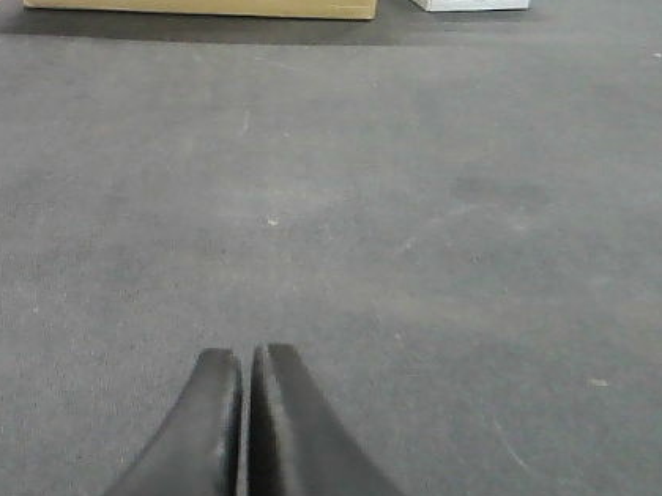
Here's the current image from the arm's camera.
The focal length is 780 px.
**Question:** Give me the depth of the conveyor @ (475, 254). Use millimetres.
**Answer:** 485

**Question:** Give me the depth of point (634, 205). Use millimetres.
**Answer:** 556

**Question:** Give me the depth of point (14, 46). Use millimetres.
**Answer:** 825

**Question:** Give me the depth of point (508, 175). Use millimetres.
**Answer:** 593

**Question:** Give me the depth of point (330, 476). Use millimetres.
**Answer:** 83

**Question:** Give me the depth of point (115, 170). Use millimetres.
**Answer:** 563

